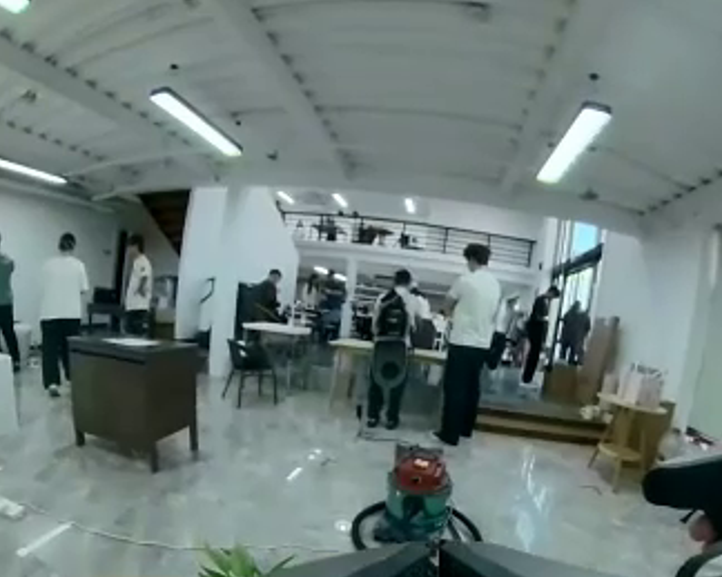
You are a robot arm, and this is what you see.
<question>What distance separates the surface at 482,170 from the camera? (in m)</question>
<answer>About 3.69 m.</answer>
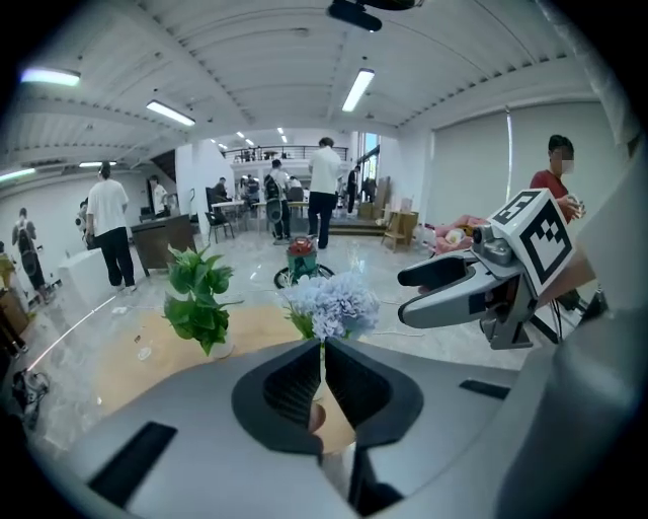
<question>What distance separates the surface at 444,201 from the camera? (in m)</question>
<answer>About 2.40 m.</answer>
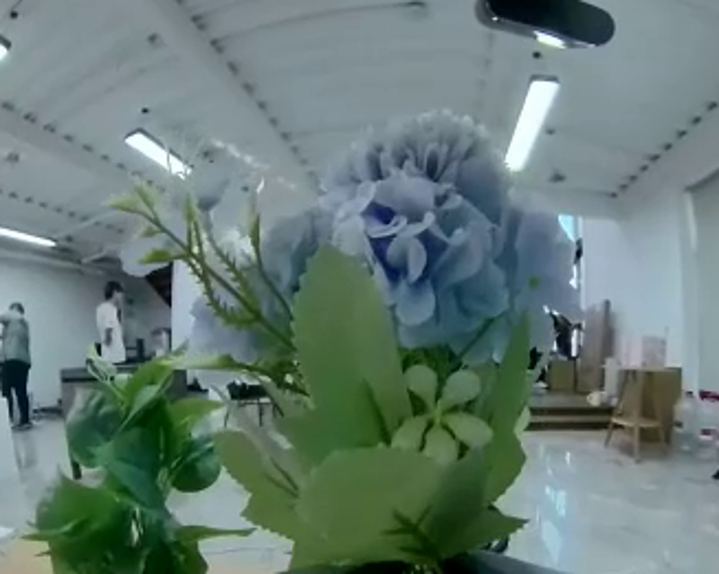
<question>What distance separates the surface at 605,557 from the camera? (in m)</question>
<answer>About 0.74 m.</answer>
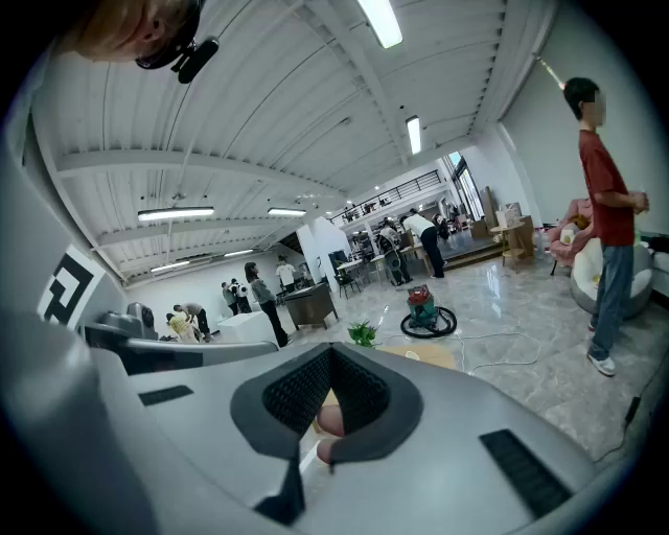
<question>What distance separates the surface at 414,159 from the camera? (in m)</question>
<answer>About 3.29 m.</answer>
